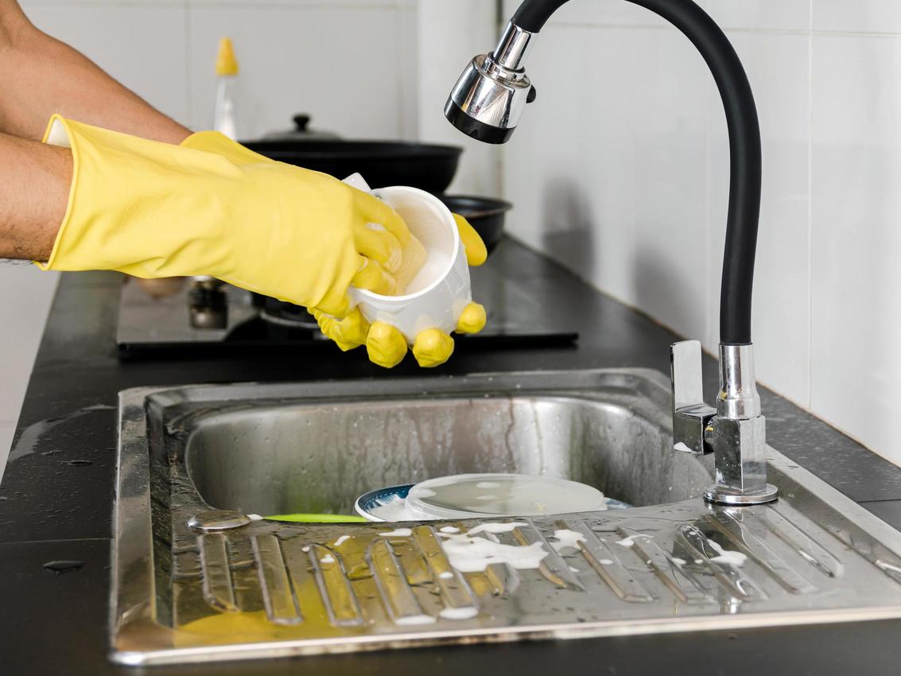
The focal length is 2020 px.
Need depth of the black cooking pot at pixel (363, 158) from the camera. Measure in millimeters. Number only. 2108
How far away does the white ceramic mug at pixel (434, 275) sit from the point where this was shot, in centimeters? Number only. 142.8
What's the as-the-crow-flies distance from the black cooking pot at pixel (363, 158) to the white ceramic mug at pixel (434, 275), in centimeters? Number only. 70.2
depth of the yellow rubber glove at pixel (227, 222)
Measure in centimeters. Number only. 128.7
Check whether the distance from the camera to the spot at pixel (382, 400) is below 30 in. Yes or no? no
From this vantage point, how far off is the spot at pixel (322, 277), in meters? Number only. 1.301
